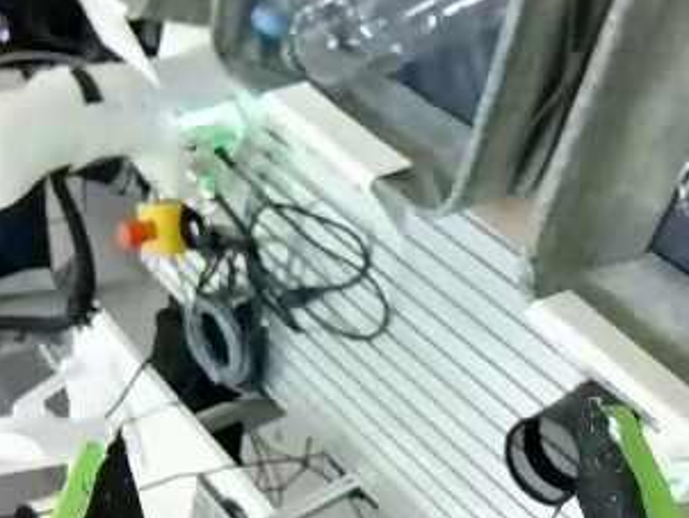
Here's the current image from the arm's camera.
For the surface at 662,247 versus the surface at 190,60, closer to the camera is the surface at 662,247.
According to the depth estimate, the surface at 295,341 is 104.3 cm from the camera.
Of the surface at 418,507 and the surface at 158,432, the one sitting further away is the surface at 158,432.
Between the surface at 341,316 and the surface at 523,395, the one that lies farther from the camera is the surface at 341,316.
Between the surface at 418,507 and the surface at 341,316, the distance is 24.5 cm.
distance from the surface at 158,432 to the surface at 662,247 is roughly 82.1 cm
